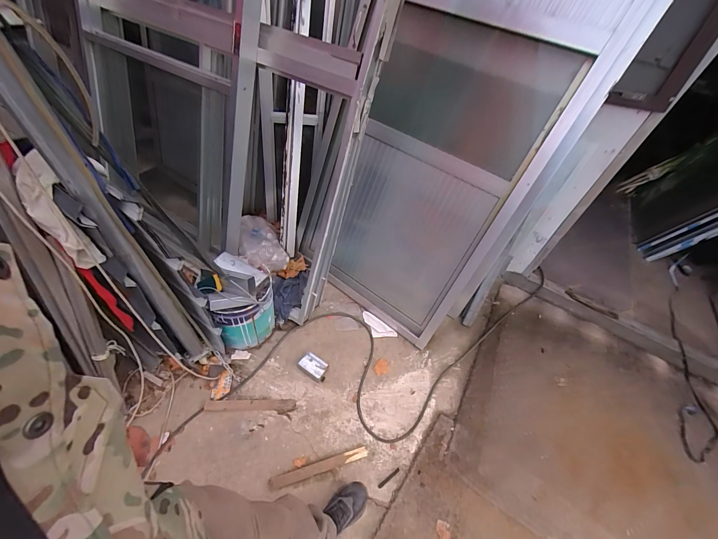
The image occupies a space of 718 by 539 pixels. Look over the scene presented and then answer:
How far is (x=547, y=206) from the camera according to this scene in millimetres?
1476

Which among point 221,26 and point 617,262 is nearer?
point 221,26

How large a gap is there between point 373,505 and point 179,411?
852 millimetres

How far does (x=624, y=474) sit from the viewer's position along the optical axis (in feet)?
4.08

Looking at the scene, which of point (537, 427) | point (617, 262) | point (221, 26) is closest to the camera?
point (221, 26)

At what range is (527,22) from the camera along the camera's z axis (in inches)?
36.14

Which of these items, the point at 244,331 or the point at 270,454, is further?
the point at 244,331

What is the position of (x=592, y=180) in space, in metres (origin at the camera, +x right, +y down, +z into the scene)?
(1.028, -0.394, 1.331)

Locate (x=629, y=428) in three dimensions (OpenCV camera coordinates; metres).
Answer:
(1.229, 0.723, 1.373)

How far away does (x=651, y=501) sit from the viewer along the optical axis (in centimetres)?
118.5

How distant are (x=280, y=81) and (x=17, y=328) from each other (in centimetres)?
177.1

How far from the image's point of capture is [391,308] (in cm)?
164.4

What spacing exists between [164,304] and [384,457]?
1.01m

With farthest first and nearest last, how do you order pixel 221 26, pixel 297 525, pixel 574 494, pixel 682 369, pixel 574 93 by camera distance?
pixel 682 369 → pixel 574 494 → pixel 221 26 → pixel 574 93 → pixel 297 525

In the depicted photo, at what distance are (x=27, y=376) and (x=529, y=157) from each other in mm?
1247

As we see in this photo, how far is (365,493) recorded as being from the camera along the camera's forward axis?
41.49 inches

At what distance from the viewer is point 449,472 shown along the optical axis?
1198 mm

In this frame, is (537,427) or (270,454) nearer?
(270,454)

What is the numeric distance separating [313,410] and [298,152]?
1488 mm

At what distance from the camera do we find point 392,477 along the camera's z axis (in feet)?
3.85

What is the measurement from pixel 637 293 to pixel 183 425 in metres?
2.60

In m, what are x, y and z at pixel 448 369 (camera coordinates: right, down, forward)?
(0.437, 0.489, 1.476)

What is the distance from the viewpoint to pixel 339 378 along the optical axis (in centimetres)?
140.6
